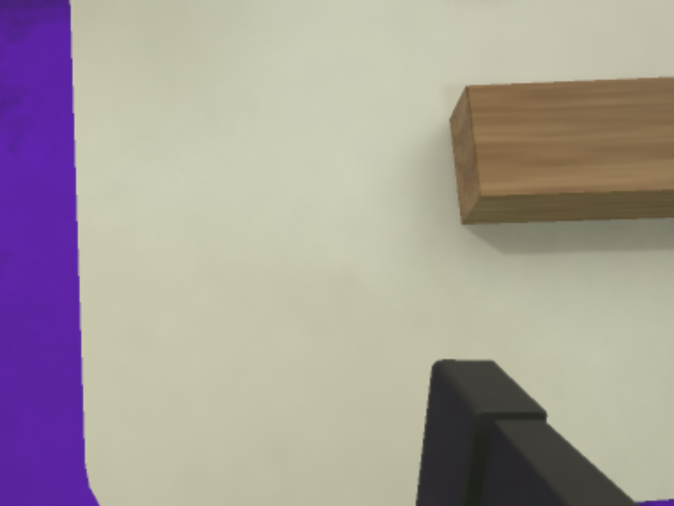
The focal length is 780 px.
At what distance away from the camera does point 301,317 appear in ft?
0.59

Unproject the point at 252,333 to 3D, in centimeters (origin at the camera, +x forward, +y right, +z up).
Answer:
(17.7, -1.9, -1.8)

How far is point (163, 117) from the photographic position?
0.19 metres

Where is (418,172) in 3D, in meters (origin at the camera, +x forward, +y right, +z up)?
(0.196, 0.018, 0.019)

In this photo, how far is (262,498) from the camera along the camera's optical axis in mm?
165

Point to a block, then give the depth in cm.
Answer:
(637, 149), 18.6 cm

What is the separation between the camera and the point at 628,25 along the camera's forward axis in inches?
8.52

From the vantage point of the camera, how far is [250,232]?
7.31 inches

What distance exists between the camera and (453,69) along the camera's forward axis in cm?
20.7

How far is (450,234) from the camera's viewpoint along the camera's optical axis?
7.53 inches

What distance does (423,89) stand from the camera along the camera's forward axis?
204 millimetres
